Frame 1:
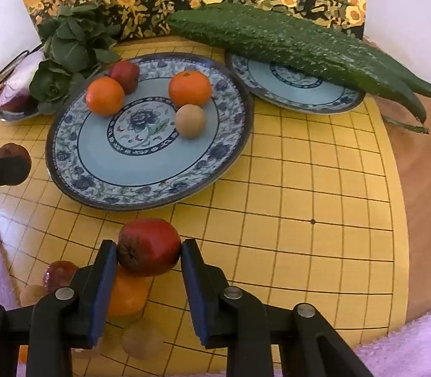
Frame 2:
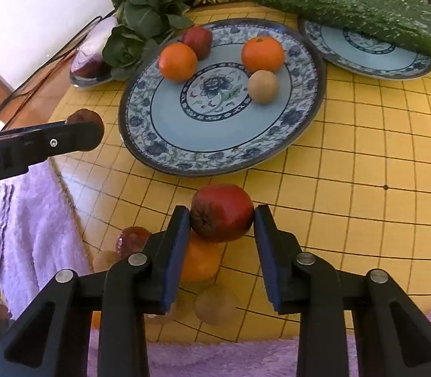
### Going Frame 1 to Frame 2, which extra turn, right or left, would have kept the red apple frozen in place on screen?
Right

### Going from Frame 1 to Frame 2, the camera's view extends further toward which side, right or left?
Left

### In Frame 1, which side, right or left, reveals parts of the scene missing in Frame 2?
Right

